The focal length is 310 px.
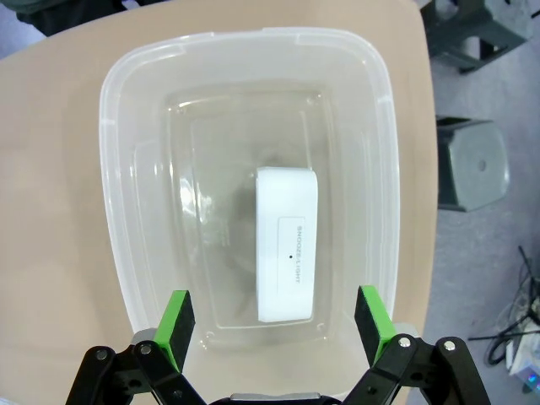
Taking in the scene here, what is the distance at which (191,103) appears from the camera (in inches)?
11.40

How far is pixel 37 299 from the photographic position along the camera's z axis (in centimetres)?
32.7

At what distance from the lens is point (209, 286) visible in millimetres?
329

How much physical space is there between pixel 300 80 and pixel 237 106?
2.64 inches

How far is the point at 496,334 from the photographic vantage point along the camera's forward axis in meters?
1.440

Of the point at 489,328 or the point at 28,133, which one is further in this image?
the point at 489,328

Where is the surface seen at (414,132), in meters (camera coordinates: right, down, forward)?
(0.158, -0.083, 0.305)

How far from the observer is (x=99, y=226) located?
1.019 ft

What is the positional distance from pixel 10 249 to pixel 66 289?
0.349 ft

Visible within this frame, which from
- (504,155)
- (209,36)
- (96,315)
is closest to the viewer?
(209,36)

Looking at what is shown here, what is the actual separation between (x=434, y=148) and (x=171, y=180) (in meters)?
0.289

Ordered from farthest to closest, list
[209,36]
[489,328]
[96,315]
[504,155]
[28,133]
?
[489,328], [504,155], [96,315], [28,133], [209,36]

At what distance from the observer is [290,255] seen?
24.9 cm

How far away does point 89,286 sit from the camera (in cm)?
32.5

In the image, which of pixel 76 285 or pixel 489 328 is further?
pixel 489 328

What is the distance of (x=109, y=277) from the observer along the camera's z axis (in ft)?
1.060

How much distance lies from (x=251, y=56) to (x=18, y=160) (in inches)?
12.38

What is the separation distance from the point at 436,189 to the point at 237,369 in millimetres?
327

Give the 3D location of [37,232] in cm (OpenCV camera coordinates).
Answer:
(-29.1, 3.0, 30.9)

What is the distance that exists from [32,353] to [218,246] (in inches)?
14.91

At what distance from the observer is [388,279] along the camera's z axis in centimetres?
23.1

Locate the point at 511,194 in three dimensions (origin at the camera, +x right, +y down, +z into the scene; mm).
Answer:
(1278, -76, 1276)

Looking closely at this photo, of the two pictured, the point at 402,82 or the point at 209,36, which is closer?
the point at 209,36
